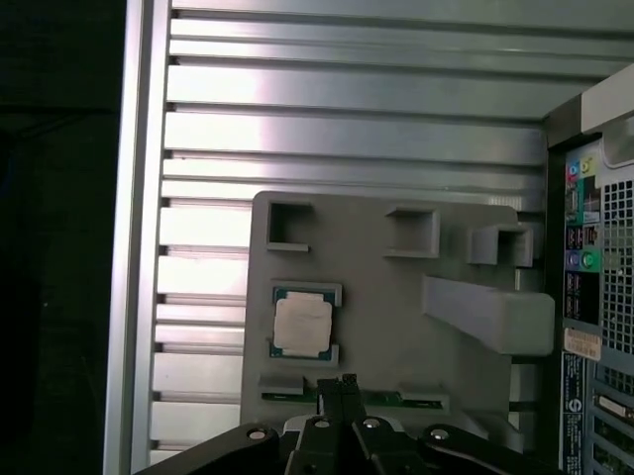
Depth comparison between point (103, 255) and the cpu at (302, 325): which is farther?
point (103, 255)
Compute the depth of the grey fixture at (386, 308) in camera coordinates. Use inches. Digits only.
12.5
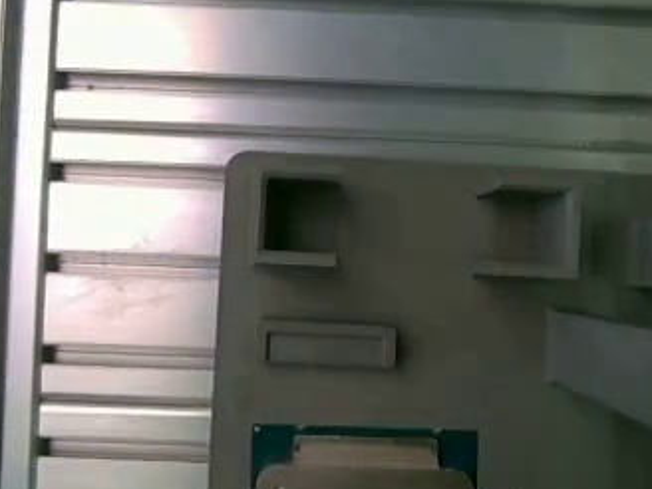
Compute the depth of point (631, 460) in camera coordinates. Use inches. Digits only.
13.6
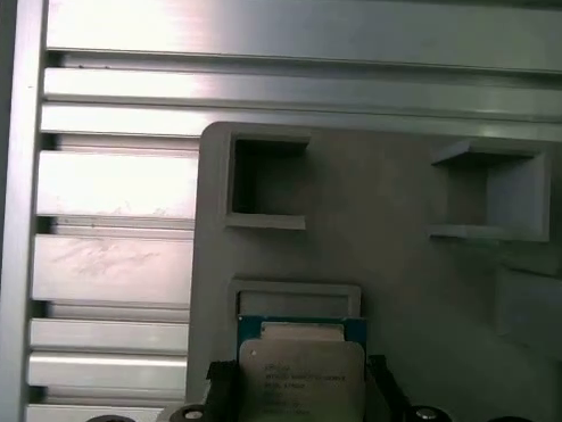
Compute the depth of the grey fixture at (412, 265) in camera coordinates. Use inches. Digits only.
8.3
